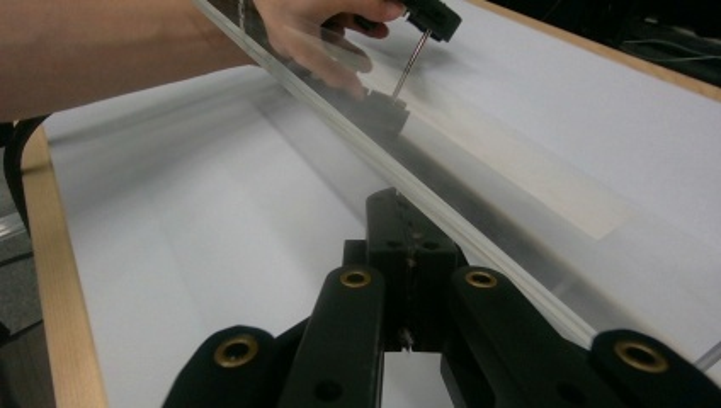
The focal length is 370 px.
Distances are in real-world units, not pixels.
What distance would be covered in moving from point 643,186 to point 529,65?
177 mm

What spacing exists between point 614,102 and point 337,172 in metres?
0.26

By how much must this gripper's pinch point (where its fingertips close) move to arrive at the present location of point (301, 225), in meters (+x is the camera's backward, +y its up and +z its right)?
(-0.140, -0.008, -0.048)

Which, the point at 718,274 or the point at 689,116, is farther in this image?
the point at 689,116

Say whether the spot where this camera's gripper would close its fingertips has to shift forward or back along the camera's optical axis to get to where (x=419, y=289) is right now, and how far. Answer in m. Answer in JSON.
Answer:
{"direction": "back", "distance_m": 0.033}

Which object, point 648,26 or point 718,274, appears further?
point 648,26

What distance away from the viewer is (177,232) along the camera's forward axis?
253 millimetres

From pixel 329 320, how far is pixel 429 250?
28 mm

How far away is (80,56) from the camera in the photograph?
24.5 centimetres

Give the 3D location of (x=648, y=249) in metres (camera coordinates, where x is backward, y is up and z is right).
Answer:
(-0.229, -0.028, 0.180)

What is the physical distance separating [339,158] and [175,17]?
15.6 cm

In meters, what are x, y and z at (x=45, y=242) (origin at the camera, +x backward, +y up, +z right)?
(-0.251, -0.026, -0.215)

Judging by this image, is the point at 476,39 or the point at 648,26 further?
the point at 648,26

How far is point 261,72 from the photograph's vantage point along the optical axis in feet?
1.28

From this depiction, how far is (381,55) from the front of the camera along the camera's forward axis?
1.322ft

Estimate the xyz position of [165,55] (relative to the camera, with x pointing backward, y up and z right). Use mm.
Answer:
(-272, 110, -144)

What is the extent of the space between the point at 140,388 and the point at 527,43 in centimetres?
46.4

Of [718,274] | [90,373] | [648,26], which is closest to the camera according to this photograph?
[90,373]

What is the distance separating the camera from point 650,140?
0.975ft

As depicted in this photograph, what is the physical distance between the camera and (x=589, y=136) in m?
0.30

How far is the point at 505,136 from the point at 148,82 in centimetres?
28.5

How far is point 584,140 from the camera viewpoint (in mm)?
300

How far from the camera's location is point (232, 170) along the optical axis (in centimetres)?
29.2

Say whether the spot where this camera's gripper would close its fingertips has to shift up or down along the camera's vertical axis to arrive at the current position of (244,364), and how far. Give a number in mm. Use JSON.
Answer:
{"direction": "down", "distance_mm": 17}

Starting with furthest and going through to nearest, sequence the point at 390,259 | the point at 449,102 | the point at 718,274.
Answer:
the point at 449,102
the point at 718,274
the point at 390,259

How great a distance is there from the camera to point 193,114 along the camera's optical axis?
13.59 inches

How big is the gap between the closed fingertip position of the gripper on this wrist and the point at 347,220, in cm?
14.3
